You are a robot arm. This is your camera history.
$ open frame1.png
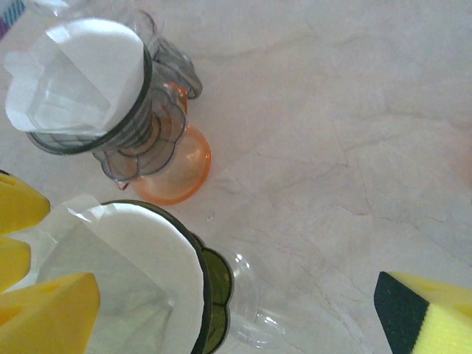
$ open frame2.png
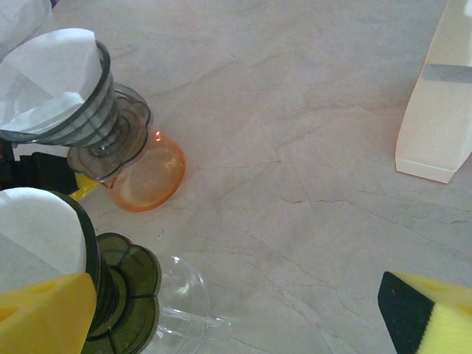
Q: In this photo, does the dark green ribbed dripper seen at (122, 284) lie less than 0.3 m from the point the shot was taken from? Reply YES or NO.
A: YES
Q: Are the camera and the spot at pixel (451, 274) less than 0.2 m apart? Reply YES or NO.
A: NO
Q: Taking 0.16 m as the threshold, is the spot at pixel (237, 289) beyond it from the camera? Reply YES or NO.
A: YES
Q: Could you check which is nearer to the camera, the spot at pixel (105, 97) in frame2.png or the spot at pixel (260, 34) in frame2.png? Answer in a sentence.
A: Of the spot at pixel (105, 97) in frame2.png and the spot at pixel (260, 34) in frame2.png, the lower depth value goes to the spot at pixel (105, 97) in frame2.png.
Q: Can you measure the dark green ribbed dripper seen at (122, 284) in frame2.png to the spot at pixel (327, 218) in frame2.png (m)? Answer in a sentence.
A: Measured in 3D, the distance from the dark green ribbed dripper seen at (122, 284) in frame2.png to the spot at pixel (327, 218) in frame2.png is 0.195 m.
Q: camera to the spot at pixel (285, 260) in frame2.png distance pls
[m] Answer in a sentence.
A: Looking through the camera, the spot at pixel (285, 260) in frame2.png is about 0.280 m away.
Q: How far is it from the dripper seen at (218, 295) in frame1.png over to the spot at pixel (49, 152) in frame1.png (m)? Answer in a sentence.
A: Taking depth into account, the dripper seen at (218, 295) in frame1.png and the spot at pixel (49, 152) in frame1.png are 0.151 m apart.
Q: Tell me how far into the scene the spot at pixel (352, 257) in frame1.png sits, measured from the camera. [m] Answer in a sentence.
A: The distance between the camera and the spot at pixel (352, 257) in frame1.png comes out to 0.282 m.
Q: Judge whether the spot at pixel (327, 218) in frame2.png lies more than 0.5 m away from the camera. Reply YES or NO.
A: NO
